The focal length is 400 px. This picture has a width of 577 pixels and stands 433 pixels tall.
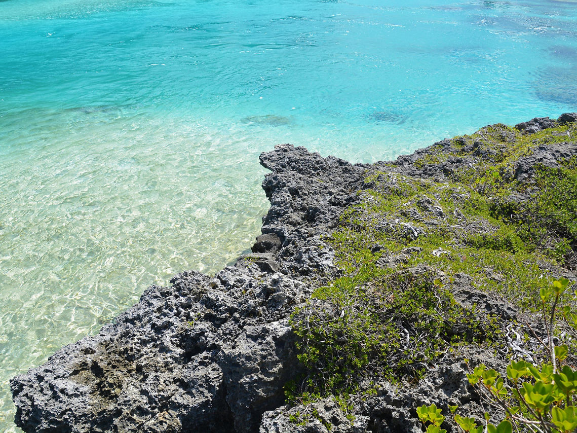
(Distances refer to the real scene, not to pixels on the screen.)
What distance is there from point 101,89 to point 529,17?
107 ft

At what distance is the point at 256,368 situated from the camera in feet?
12.8

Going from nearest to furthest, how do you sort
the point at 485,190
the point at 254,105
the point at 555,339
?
the point at 555,339 < the point at 485,190 < the point at 254,105

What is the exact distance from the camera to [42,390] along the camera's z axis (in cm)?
408

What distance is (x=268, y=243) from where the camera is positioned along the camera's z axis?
6.21 meters

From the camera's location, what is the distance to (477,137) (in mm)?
8165

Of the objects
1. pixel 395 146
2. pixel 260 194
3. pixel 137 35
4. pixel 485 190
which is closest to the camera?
pixel 485 190

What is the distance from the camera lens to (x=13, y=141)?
13.3 metres

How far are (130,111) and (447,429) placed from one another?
611 inches

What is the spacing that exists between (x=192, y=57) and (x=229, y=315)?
815 inches

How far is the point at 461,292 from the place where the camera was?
14.3ft

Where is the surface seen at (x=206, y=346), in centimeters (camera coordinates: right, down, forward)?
(-92, 146, 450)

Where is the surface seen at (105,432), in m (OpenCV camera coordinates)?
(-1.86, 2.19, 4.04)

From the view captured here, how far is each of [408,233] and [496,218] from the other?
5.64 feet

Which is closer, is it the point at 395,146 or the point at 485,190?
the point at 485,190

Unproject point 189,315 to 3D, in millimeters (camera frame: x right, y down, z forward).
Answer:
(-1204, 1206, 4869)

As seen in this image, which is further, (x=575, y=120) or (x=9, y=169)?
(x=9, y=169)

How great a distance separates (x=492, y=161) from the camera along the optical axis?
290 inches

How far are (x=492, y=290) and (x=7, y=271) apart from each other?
8588mm

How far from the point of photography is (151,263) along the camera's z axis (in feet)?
26.7

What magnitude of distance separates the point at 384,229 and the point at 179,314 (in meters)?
2.89

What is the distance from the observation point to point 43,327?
678 cm

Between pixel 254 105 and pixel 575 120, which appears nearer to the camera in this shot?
pixel 575 120
